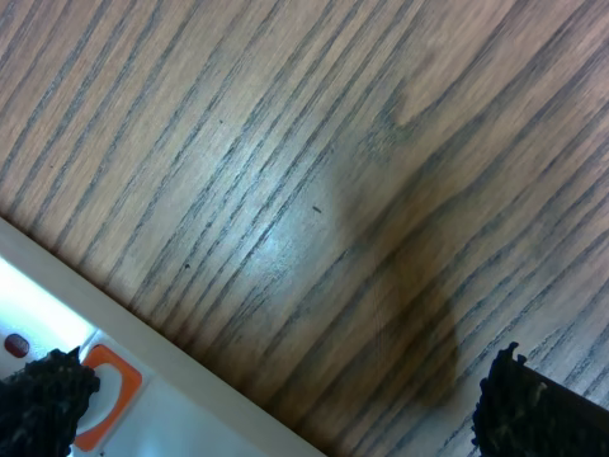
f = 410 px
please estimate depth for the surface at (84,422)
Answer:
9.9 centimeters.
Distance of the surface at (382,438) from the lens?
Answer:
11.6 centimeters.
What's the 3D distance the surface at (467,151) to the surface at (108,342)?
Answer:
10.6 centimeters.
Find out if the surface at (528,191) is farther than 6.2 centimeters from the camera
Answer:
Yes.
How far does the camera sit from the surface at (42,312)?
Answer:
10.4 centimeters.
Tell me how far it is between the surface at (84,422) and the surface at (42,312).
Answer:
3.0 centimeters.
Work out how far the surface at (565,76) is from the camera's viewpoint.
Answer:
10.7 centimeters.
